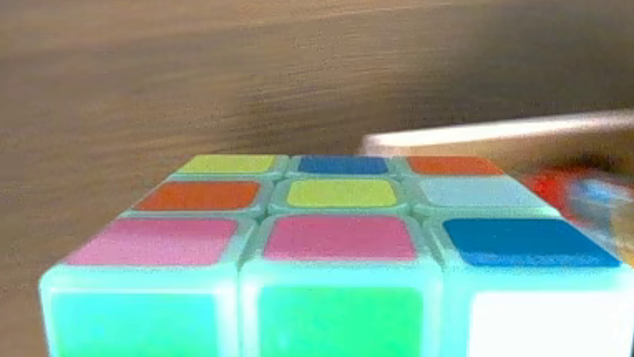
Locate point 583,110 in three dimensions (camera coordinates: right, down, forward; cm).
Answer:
(21.5, -5.5, 42.3)

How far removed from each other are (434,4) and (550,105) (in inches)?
4.90

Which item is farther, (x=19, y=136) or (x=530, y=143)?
(x=19, y=136)

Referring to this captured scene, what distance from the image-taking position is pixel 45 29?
39.3 cm

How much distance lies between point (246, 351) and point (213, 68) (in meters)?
0.364

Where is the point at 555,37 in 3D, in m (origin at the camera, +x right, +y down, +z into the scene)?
(0.200, -0.118, 0.443)

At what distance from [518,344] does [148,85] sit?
373 millimetres

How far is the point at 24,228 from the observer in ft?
1.139

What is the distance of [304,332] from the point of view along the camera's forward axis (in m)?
0.052

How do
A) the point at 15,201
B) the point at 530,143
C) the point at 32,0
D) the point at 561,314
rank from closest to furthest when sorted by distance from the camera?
the point at 561,314 → the point at 530,143 → the point at 15,201 → the point at 32,0

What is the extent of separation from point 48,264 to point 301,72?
0.214 metres

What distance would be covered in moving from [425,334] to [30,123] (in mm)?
380

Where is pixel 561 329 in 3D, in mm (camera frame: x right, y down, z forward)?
(24, 15, 51)

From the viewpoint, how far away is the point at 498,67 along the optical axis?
0.426 m

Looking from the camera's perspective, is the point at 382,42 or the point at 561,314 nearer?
the point at 561,314

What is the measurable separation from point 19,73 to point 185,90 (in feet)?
0.365

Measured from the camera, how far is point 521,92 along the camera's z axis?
422 mm

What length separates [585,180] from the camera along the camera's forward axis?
0.330m

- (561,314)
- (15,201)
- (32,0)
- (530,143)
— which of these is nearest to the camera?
(561,314)

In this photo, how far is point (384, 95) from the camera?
406 mm

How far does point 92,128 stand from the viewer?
0.373m

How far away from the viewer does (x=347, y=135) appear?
39.3cm

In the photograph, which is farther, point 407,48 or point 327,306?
point 407,48
